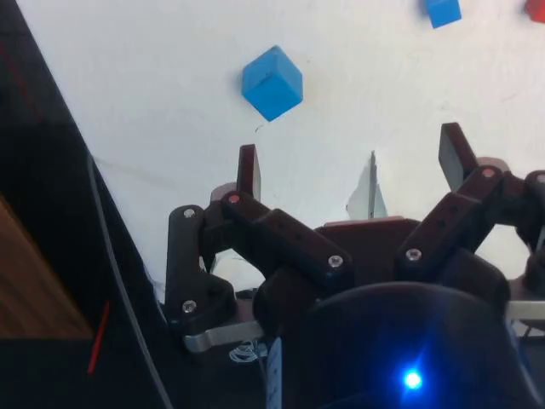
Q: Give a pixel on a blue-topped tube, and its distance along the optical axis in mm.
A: Not found
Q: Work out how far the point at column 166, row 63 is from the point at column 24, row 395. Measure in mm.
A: Approx. 1362 mm
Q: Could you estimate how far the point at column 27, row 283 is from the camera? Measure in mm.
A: Approx. 1545 mm
